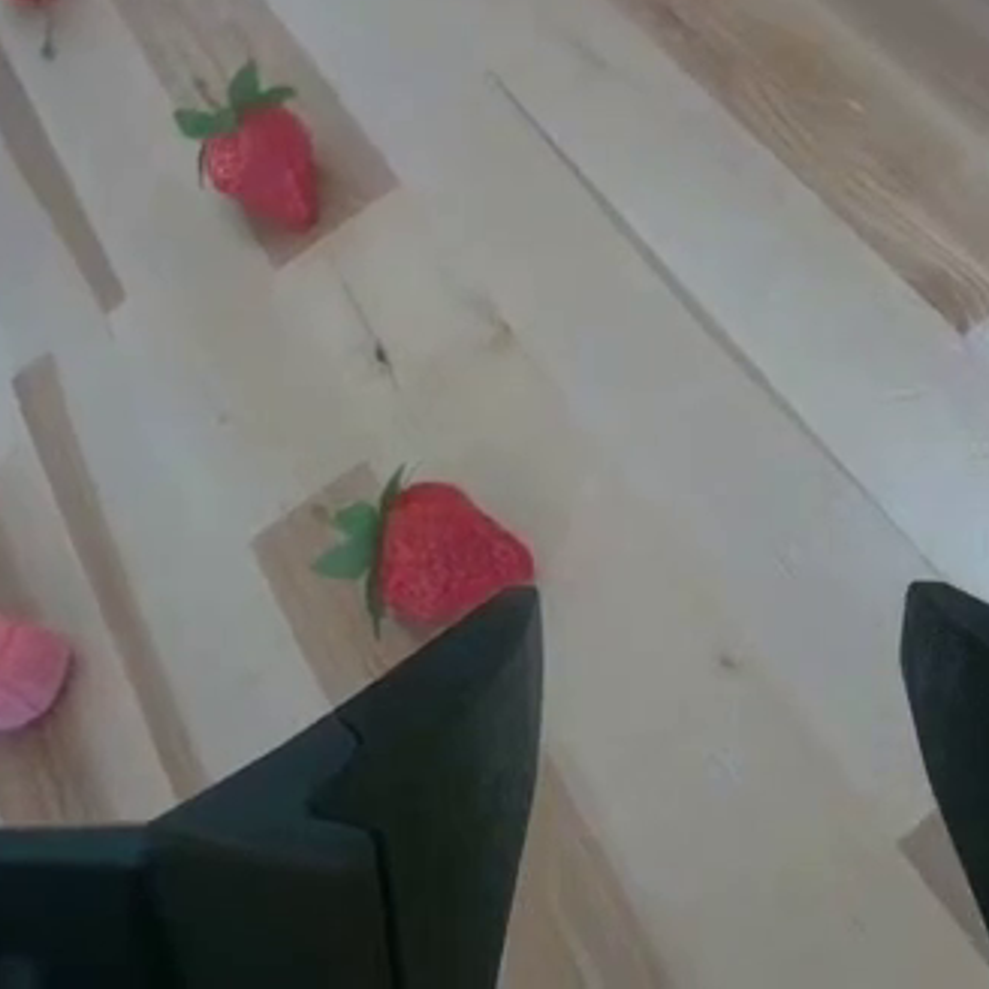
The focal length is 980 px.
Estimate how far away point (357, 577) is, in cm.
22.5
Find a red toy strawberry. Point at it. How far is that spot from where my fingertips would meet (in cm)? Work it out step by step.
Where the fingertips would meet: at (733, 621), depth ~ 10.9 cm
Red toy strawberry: at (257, 146), depth ~ 28.3 cm
Ahead = object depth - fingertip depth = 28.3 - 10.9 = 17.4 cm
Right of the fingertips ~ -12.1 cm
Down from the fingertips ~ -10.8 cm
Total distance = sqrt(ahead**2 + right**2 + down**2) = sqrt(17.4**2 + (-12.1)**2 + (-10.8)**2) = 23.8 cm
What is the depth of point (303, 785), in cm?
6.3
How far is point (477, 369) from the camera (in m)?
0.266
